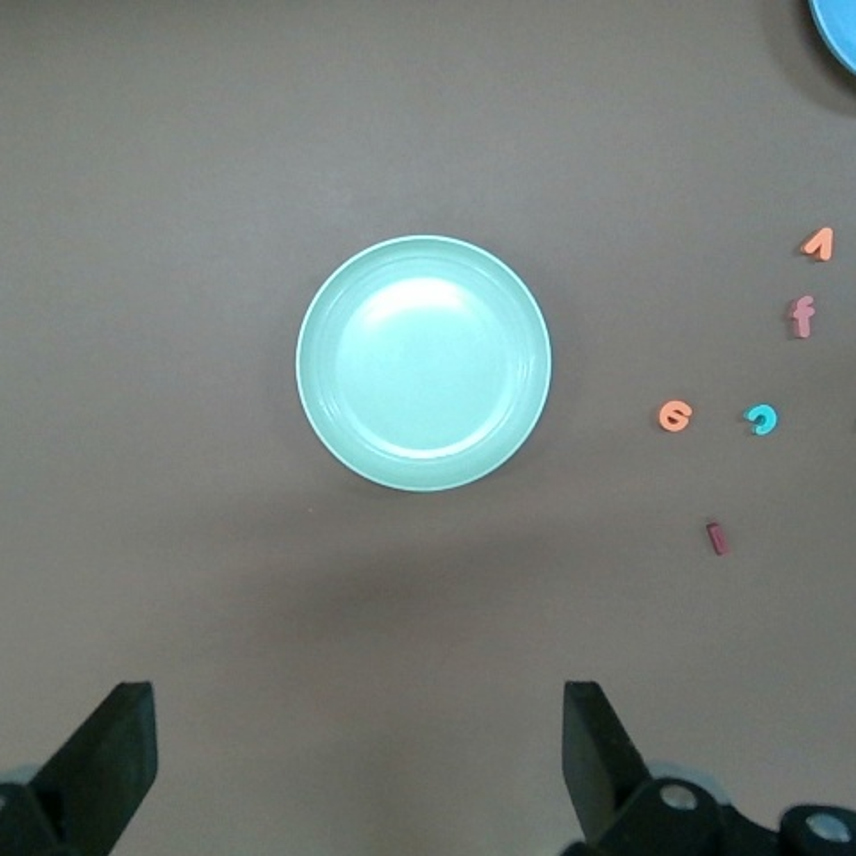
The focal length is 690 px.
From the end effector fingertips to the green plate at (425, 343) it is 16 in.
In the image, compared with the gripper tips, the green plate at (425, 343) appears higher.
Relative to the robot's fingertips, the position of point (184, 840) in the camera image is lower.
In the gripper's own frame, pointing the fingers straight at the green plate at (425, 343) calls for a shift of 1 in right and 4 in up.
